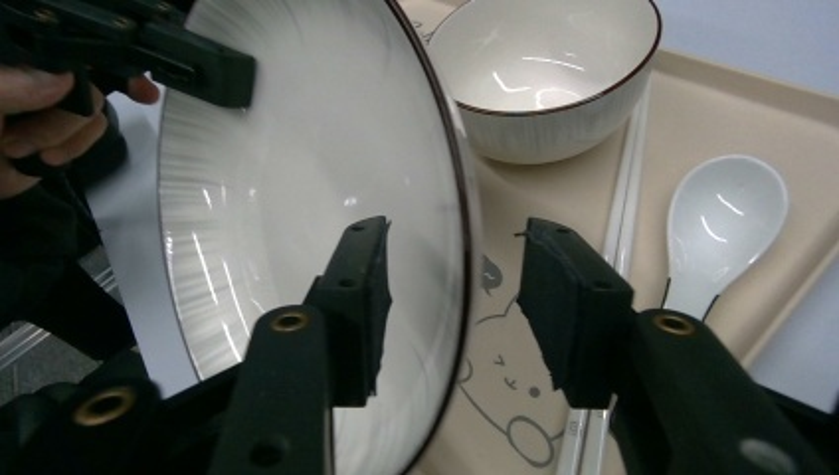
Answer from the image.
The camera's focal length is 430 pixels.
true length of the spoon - 6.3 cm
the spoon located at column 729, row 204 → the white bowl located at column 266, row 157 length - 20.9 cm
the spoon distance from viewpoint - 18.9 cm
the white bowl located at column 266, row 157 distance from lens - 19.9 cm
